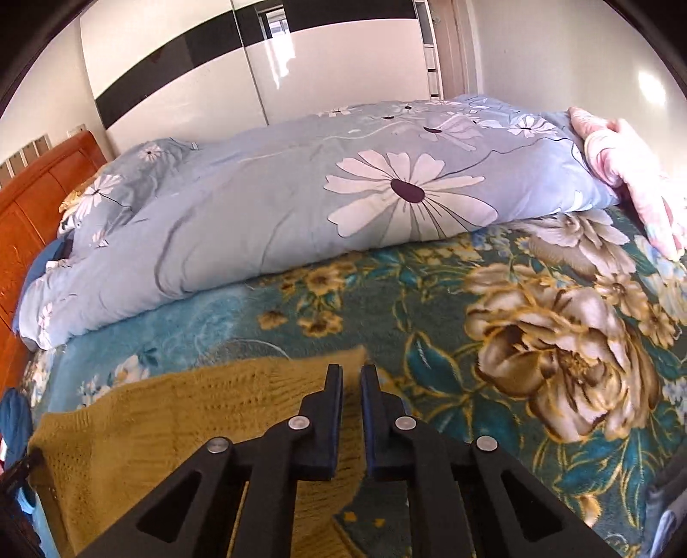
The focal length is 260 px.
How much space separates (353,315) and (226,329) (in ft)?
0.464

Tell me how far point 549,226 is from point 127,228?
0.861m

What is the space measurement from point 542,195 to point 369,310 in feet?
0.897

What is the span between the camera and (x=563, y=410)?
0.139 metres

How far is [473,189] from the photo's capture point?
10.04 inches

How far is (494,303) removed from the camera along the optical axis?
0.219 metres

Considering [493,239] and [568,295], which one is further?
[493,239]

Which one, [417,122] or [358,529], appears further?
[417,122]

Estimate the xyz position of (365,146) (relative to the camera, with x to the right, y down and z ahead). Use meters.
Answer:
(0.027, -0.247, 0.364)

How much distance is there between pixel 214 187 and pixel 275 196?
0.658ft

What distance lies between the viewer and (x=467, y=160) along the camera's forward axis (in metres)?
0.294

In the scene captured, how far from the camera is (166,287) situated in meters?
0.303

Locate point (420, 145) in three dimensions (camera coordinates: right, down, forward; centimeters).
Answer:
(11.1, -24.2, 34.4)

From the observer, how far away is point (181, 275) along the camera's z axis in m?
0.297

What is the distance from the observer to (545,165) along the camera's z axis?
25.3cm

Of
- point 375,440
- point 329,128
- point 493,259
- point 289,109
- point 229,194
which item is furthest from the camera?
point 289,109

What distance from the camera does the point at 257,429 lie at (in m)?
0.167
